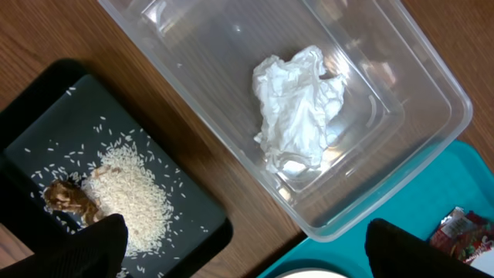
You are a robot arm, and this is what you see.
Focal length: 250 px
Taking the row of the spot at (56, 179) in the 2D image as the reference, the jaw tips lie below it.
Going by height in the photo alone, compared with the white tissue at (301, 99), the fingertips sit lower.
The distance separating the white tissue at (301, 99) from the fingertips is 191 mm.
